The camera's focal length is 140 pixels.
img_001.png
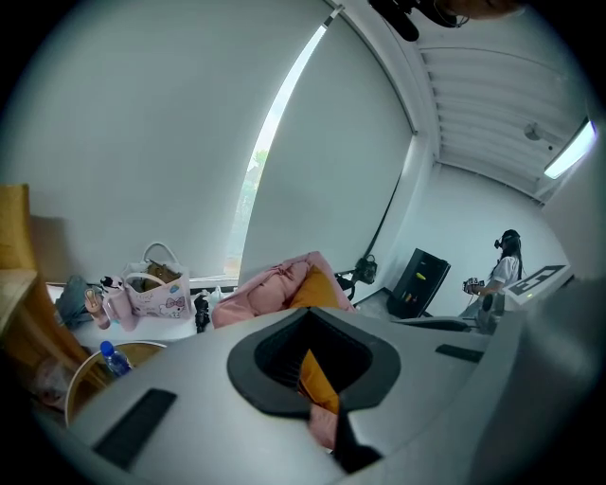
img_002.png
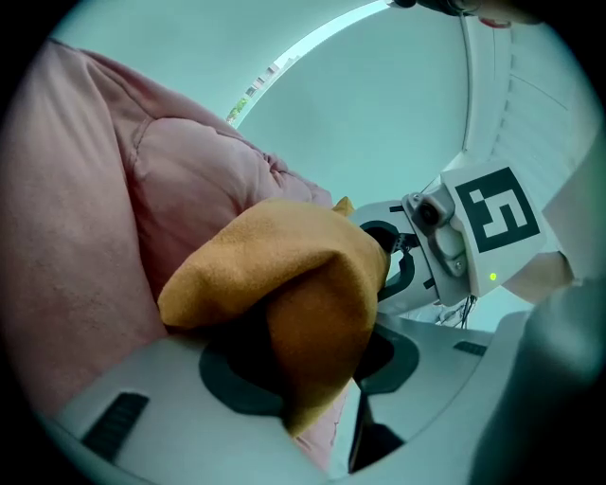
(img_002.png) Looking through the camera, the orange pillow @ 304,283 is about 68mm away.
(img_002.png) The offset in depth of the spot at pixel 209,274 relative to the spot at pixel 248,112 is -299mm.
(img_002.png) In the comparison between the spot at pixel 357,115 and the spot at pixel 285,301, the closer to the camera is the spot at pixel 285,301.
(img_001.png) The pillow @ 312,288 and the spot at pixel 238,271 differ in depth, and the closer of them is the pillow @ 312,288.
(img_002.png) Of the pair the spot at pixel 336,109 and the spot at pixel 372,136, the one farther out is the spot at pixel 372,136.
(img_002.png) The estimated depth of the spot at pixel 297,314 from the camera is 63mm.
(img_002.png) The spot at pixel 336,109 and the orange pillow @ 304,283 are 682mm apart.
